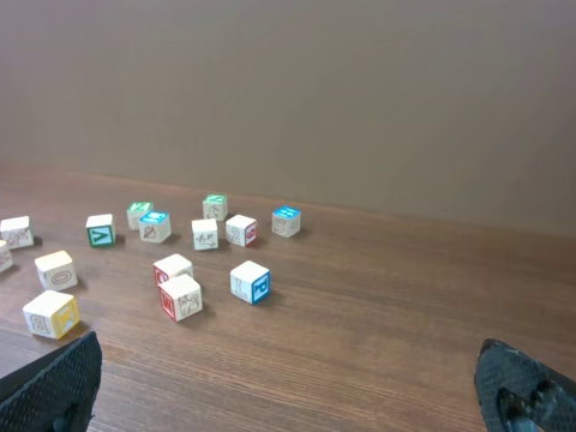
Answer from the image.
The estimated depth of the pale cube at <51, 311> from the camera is 33.8cm.
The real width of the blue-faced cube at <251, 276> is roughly 4.5cm.
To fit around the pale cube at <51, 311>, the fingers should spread 4.7cm.
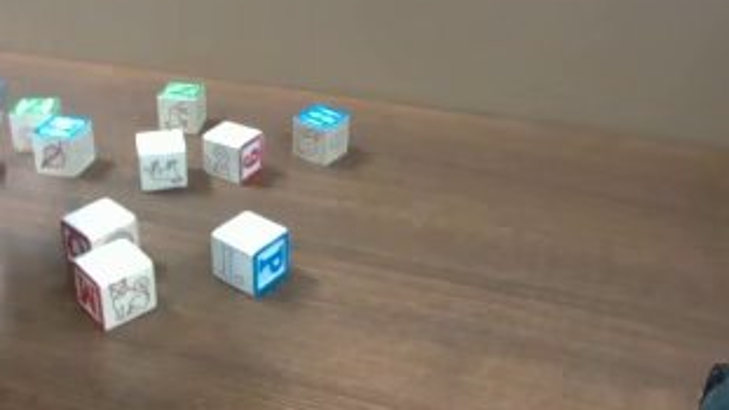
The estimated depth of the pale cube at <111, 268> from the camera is 37.2cm.
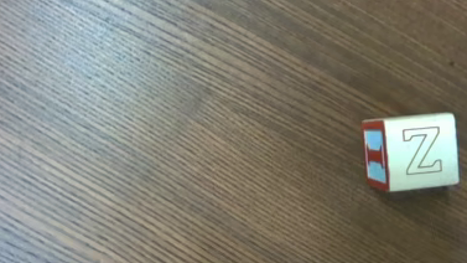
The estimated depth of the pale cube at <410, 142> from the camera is 16.3cm.
